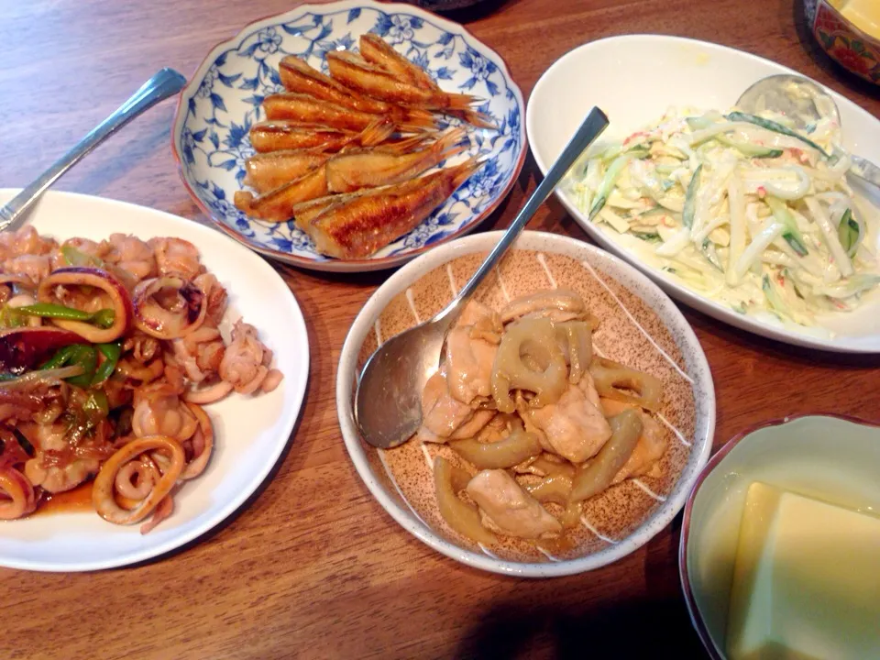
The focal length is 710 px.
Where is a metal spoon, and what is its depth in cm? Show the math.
Pixel: (423, 341)
Edge pixels: (363, 437), (599, 110)
Size in the image = √((599 - 363)² + (437 - 110)²) = 403 px
Actual size ≈ 20.1 cm
Depth = focal length · actual size / size in the image = 710 · 20.1 / 403 = 35.4 cm
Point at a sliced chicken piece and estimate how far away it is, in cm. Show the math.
Pixel: (511, 505)
Edge pixels: (472, 478), (558, 533)
Size in the image = √((558 - 472)² + (533 - 478)²) = 102 px
Actual size ≈ 4.5 cm
Depth = focal length · actual size / size in the image = 710 · 4.5 / 102 = 31.3 cm
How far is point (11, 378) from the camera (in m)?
0.327
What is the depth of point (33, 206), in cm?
41.1
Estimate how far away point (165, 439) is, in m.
0.328
